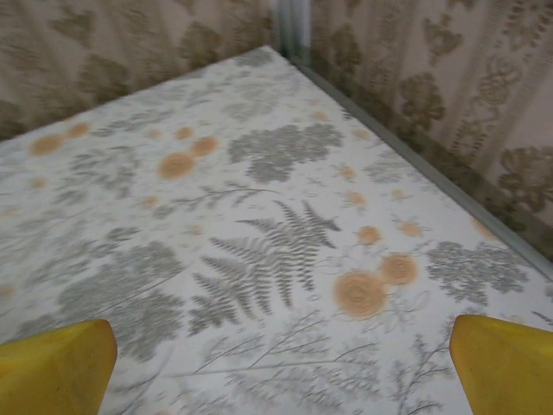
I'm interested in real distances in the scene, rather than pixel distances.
<question>Point (422, 344) and point (316, 274): distance?</question>
<answer>9.4 cm</answer>
<question>Point (48, 306) and point (263, 22): distance?</question>
<answer>46.4 cm</answer>
<question>Point (231, 70) and point (537, 21): distance?</question>
<answer>36.1 cm</answer>
